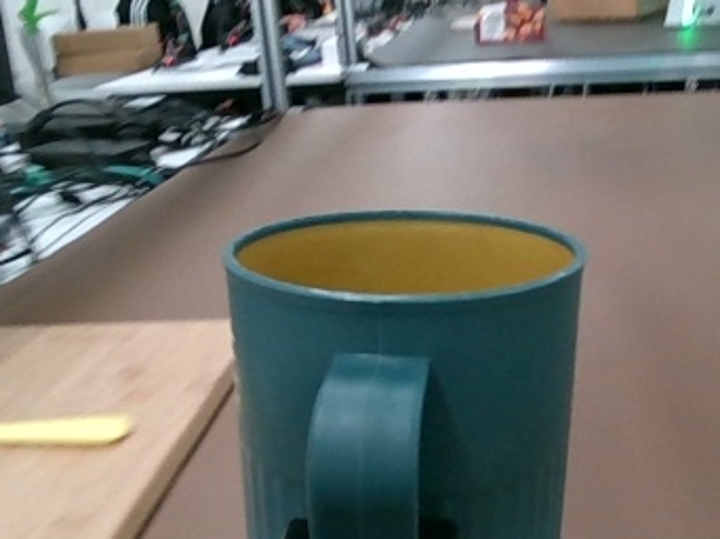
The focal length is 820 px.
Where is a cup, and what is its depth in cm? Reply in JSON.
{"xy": [403, 340], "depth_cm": 14.7}
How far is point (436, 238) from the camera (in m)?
0.21
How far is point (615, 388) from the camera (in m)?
0.51
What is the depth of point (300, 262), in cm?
19.7
